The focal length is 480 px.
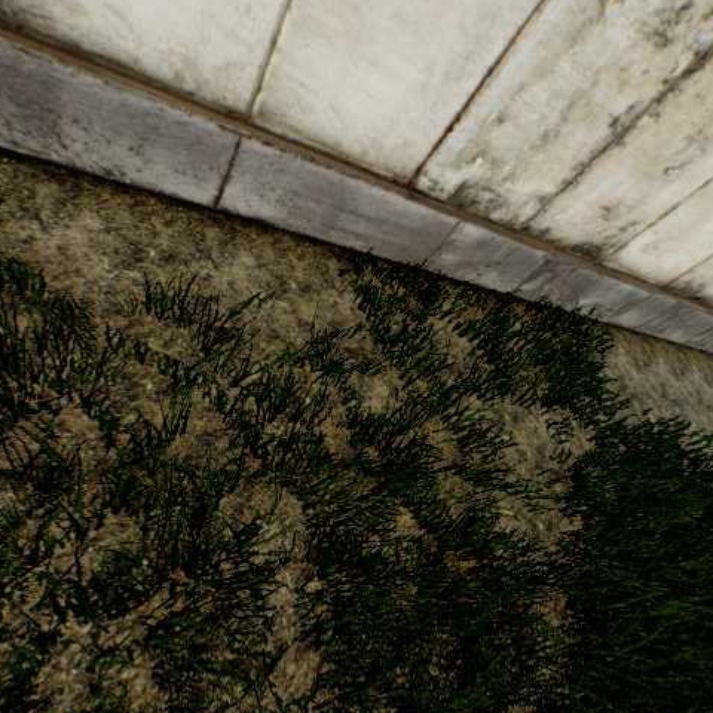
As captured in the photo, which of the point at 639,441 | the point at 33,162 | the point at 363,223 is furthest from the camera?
the point at 639,441

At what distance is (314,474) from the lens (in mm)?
2895

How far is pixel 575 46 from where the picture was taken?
2974 millimetres

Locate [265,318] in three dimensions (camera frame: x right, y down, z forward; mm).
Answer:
(-651, -257, 3506)

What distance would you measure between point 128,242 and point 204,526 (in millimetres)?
1981

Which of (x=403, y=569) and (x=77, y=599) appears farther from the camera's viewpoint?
(x=403, y=569)

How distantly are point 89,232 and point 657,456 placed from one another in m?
5.78

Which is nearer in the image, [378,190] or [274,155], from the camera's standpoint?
[274,155]

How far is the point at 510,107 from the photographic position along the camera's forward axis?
326 cm

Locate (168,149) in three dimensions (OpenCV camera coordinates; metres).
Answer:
(-1.15, -1.26, 3.14)

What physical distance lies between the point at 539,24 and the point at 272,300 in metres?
2.37

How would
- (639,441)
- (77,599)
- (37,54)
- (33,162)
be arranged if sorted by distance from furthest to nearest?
(639,441), (33,162), (37,54), (77,599)

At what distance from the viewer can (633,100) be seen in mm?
3333

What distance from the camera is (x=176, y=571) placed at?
2324 millimetres

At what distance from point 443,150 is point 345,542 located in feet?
8.95

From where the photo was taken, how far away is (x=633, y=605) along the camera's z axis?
361cm

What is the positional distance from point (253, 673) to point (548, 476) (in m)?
2.99

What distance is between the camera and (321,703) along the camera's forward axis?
228 cm

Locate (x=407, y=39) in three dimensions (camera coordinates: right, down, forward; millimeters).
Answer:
(295, -1755, 2816)

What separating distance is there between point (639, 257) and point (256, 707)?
203 inches

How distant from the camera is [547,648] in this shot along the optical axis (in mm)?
3139

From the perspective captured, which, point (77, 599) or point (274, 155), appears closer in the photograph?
point (77, 599)

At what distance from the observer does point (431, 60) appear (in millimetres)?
2929
